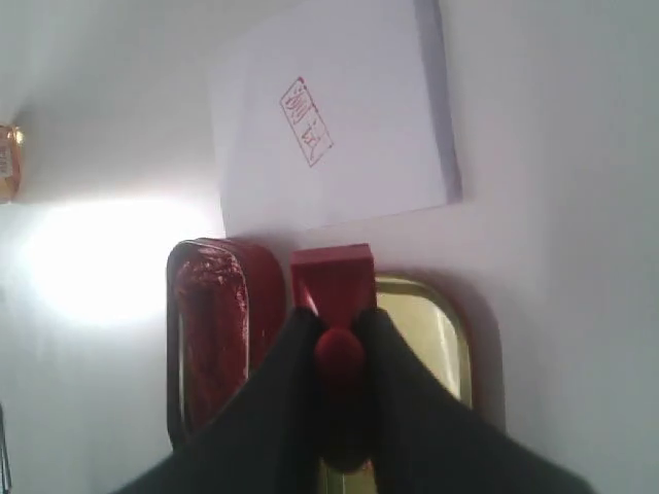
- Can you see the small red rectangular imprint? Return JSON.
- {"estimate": true}
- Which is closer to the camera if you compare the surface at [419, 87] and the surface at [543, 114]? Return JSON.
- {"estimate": "surface at [543, 114]"}
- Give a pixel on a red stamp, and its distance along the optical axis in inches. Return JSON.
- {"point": [332, 283], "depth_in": 4}
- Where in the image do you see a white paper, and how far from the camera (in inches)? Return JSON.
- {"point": [340, 135], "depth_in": 9}
